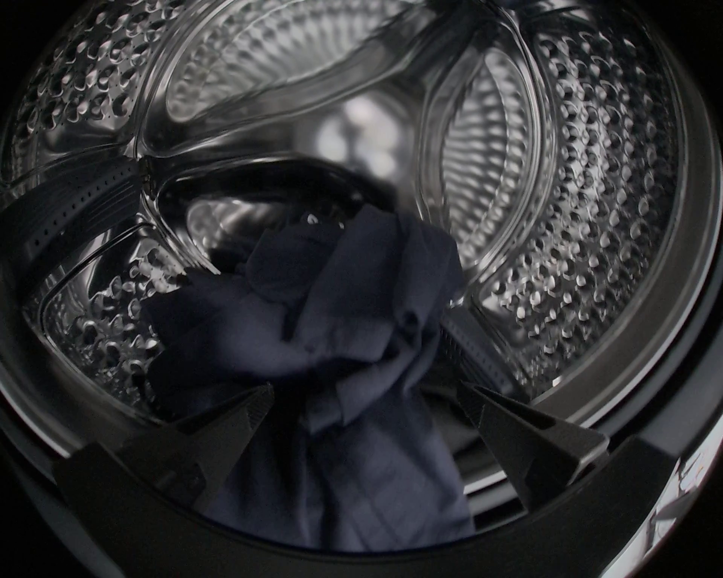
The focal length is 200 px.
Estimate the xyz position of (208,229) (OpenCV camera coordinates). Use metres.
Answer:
(-0.177, -0.069, 0.189)

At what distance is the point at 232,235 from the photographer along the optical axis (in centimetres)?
20.2

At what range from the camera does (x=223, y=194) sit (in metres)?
0.165

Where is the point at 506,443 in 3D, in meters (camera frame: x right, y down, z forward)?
(0.055, 0.058, 0.050)

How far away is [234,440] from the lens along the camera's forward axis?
0.057 m

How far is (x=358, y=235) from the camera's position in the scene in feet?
0.398

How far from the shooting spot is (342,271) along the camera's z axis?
0.114 metres

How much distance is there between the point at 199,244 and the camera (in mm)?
195

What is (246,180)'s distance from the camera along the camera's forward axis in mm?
156

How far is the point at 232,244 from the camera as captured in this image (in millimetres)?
204

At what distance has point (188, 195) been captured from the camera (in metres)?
0.152
